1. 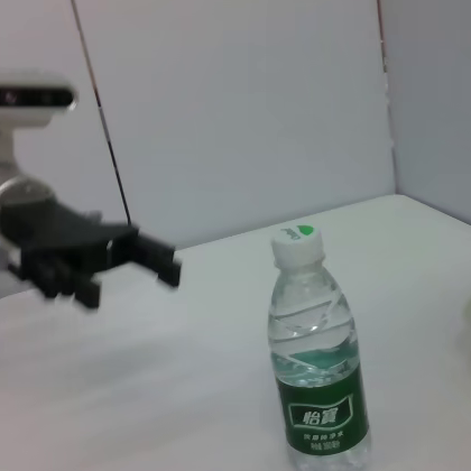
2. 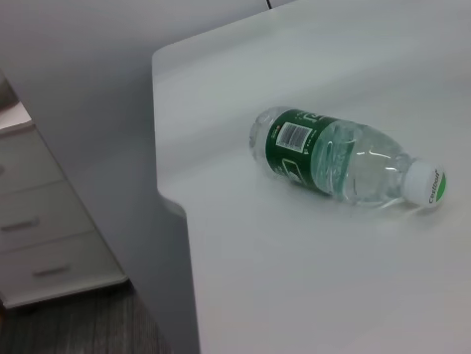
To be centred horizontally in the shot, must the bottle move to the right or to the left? Left.
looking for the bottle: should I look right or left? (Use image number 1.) Right.
